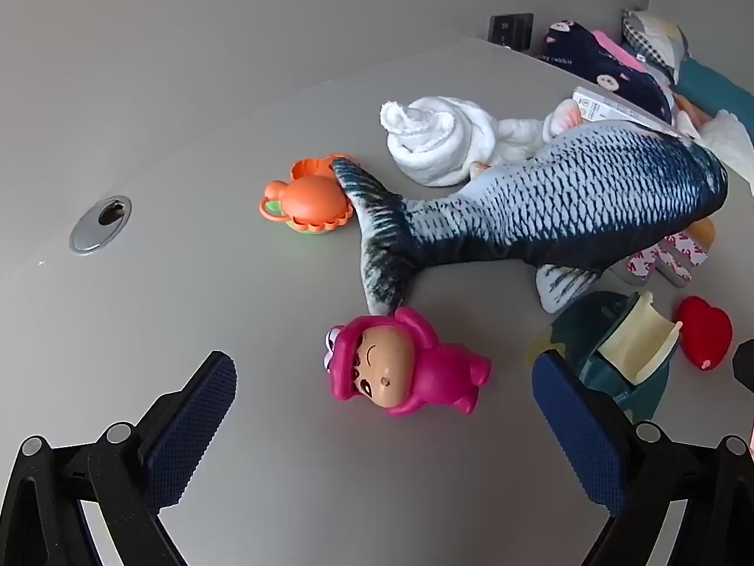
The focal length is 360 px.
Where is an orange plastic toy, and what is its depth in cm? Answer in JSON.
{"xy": [311, 202], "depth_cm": 19.7}
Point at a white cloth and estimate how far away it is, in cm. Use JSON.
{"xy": [435, 136], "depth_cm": 20.5}
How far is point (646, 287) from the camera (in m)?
0.194
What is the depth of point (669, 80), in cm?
114.0
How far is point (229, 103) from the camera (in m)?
0.298
